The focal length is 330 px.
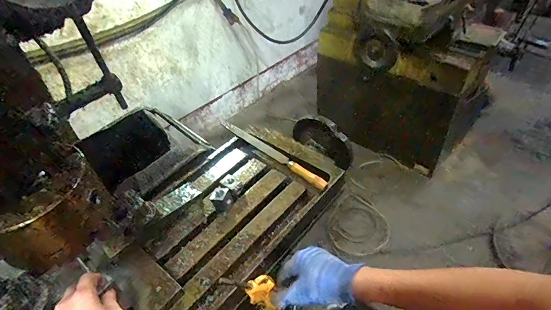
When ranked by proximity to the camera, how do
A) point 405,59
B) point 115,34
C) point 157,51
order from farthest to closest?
1. point 157,51
2. point 115,34
3. point 405,59

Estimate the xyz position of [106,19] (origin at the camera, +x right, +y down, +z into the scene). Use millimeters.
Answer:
(-715, -573, 1400)

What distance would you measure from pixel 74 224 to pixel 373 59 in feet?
3.459

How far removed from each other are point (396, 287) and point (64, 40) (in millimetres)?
1466

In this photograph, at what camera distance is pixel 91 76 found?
1.439m

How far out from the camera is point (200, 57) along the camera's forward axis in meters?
1.862

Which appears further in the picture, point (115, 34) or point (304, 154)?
point (115, 34)

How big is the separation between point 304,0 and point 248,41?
60.8cm

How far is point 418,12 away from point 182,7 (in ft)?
3.658

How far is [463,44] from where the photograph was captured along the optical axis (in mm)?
1262

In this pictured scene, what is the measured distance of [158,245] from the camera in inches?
19.95

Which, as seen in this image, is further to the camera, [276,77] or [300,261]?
[276,77]

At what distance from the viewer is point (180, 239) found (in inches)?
20.58

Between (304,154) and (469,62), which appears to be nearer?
(304,154)

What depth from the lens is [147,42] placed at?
62.63 inches

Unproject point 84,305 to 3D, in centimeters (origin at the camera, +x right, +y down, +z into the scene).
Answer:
(-20.5, 16.0, 35.4)

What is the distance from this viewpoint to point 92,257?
0.463 metres

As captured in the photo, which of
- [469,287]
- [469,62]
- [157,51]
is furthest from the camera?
[157,51]

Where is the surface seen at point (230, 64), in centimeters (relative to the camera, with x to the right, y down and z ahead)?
(-28.1, -56.0, 204.8)

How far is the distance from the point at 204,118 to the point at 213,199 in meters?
1.578

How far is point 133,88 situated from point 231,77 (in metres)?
0.644

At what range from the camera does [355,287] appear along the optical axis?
0.432 meters

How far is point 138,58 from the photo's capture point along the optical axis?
158.5cm
